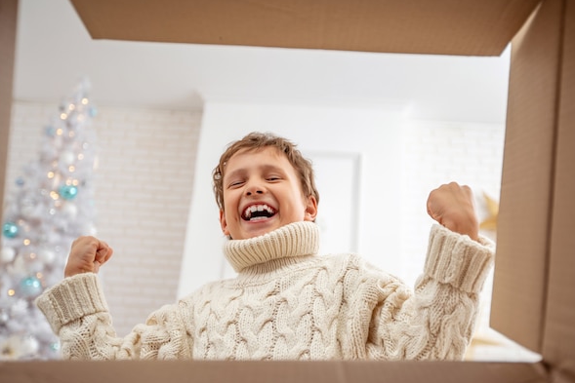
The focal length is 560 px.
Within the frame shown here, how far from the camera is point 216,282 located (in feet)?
3.36

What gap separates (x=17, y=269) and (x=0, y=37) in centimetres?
290

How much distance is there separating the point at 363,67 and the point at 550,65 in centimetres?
279

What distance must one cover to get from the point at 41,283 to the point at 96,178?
3.53 feet

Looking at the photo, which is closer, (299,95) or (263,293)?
(263,293)

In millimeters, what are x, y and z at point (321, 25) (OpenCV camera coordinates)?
(35, -171, 573)

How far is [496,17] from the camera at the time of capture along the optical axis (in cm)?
52

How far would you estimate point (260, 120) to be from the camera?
3596 mm

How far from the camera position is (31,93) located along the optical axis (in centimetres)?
378

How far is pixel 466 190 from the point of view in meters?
0.68

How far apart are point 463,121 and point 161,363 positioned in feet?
12.6

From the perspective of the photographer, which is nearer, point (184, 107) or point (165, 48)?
point (165, 48)

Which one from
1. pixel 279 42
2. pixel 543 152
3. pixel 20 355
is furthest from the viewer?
pixel 20 355

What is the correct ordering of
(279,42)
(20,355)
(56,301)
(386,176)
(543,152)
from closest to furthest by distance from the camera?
1. (543,152)
2. (279,42)
3. (56,301)
4. (20,355)
5. (386,176)

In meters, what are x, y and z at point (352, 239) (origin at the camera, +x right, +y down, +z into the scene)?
(0.40, 0.29, 3.40)

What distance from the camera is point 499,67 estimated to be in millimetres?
3143

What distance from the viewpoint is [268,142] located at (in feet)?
3.77

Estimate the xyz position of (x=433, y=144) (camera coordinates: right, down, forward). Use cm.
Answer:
(102, -33, 387)

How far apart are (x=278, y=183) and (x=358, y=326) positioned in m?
0.37

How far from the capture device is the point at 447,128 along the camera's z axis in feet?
12.8

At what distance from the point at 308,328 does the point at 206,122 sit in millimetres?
2915

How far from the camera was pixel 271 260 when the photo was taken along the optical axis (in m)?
0.97

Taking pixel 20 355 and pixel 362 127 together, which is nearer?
pixel 20 355
